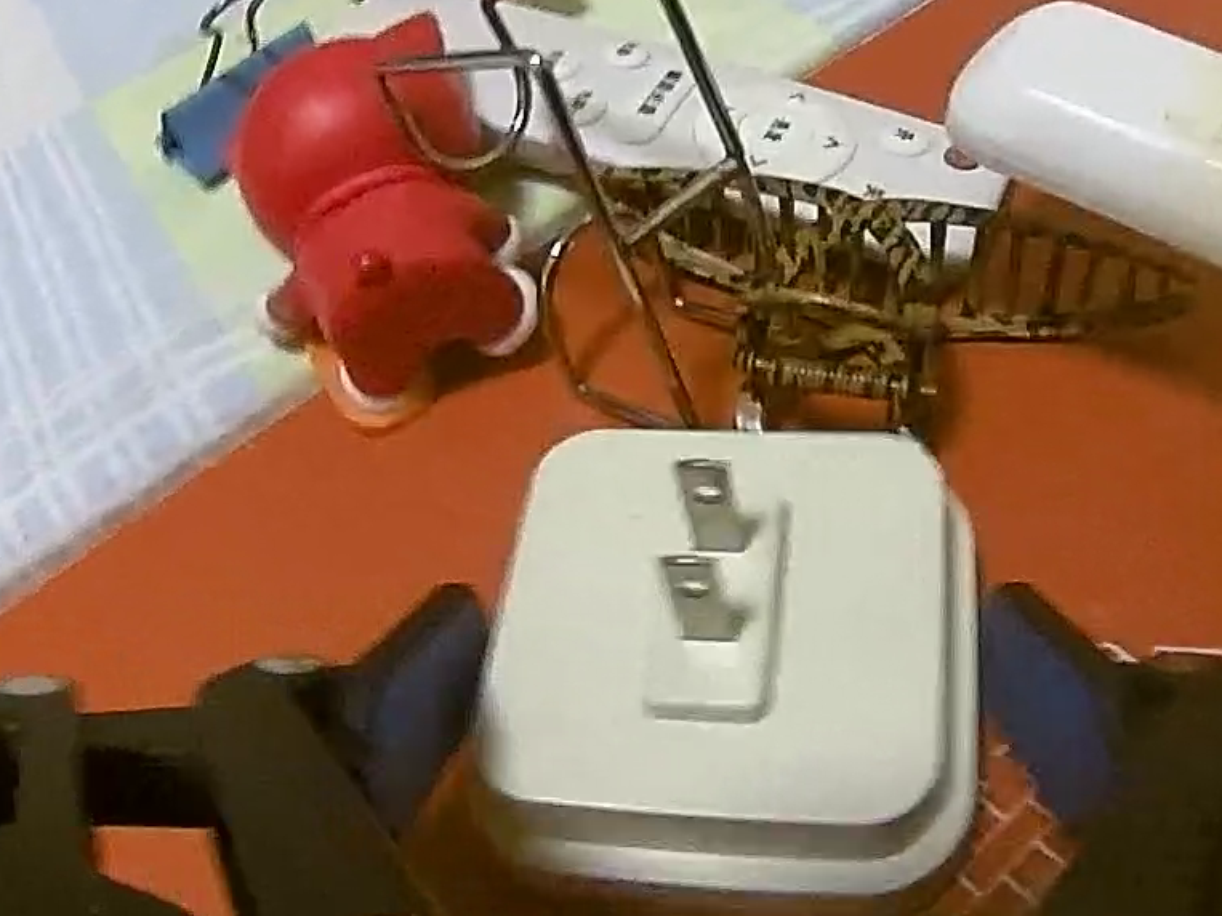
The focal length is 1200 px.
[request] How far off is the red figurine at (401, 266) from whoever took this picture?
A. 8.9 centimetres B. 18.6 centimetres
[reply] B
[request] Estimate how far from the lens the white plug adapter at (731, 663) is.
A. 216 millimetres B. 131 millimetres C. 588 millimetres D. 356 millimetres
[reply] B
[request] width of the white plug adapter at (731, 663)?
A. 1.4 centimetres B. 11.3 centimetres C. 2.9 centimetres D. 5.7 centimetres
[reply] D
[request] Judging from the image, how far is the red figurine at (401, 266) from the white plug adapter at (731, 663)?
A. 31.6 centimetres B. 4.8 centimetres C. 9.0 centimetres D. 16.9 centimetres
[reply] C
